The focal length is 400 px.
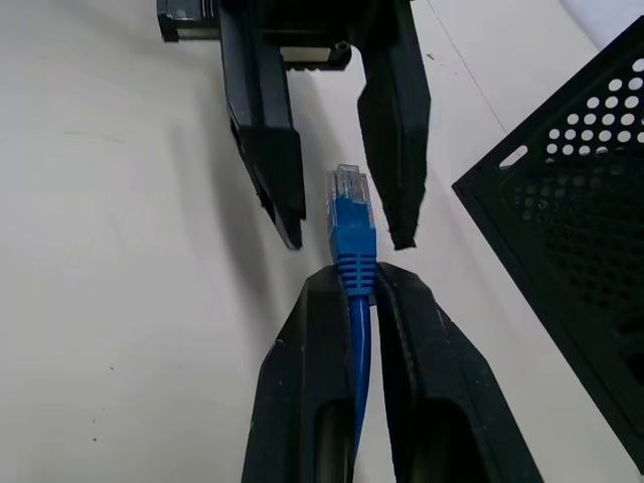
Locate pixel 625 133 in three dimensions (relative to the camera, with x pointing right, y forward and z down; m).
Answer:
(0.130, 0.166, -0.046)

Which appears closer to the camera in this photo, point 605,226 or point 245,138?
point 245,138

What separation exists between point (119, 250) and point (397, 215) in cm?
10.6

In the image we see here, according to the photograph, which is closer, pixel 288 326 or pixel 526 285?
pixel 288 326

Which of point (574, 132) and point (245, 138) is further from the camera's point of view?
point (574, 132)

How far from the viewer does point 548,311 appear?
0.694ft

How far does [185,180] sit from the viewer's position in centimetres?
17.5

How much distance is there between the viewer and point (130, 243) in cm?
15.4

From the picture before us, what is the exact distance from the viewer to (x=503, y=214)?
214mm

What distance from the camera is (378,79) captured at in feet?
0.389

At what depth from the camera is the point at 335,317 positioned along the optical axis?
0.072 metres

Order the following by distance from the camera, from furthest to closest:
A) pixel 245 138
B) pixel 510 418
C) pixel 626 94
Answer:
1. pixel 626 94
2. pixel 245 138
3. pixel 510 418

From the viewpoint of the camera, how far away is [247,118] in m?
0.107

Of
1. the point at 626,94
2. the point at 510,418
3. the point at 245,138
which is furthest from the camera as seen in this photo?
the point at 626,94

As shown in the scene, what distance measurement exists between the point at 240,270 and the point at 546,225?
0.500 ft

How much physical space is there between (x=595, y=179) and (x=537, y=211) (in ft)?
0.095

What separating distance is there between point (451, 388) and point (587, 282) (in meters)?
0.173

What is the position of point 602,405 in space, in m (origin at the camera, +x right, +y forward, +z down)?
(0.148, 0.204, 0.085)

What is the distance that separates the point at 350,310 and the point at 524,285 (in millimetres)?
163

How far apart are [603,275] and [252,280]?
0.164 m

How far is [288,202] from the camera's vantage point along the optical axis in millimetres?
107

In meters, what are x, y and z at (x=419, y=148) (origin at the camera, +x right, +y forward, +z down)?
(0.029, 0.111, -0.026)

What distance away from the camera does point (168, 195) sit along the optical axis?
0.553 feet
